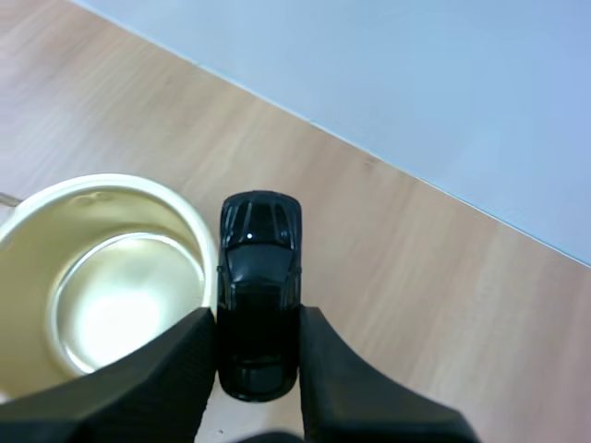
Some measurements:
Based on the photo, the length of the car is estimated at 6.6 cm.
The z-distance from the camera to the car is 11.0 cm.
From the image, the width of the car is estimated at 2.6 cm.
